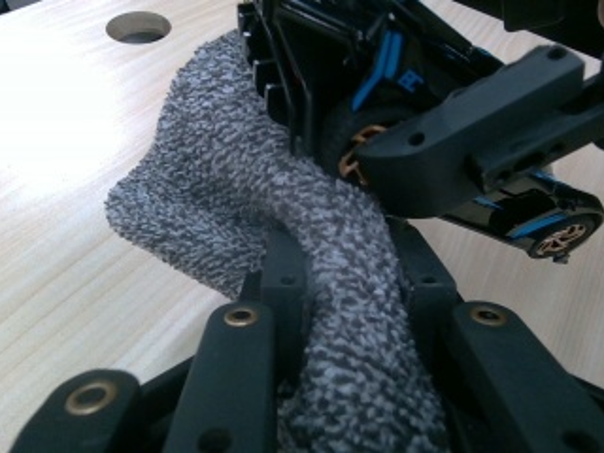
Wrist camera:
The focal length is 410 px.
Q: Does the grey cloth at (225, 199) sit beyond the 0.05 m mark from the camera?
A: yes
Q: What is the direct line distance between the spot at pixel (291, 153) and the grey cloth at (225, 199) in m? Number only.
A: 0.021
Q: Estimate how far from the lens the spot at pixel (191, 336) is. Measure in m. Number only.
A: 0.186
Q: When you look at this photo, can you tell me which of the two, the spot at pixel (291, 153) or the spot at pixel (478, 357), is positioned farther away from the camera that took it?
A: spot at pixel (291, 153)
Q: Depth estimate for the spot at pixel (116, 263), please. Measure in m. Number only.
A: 0.203
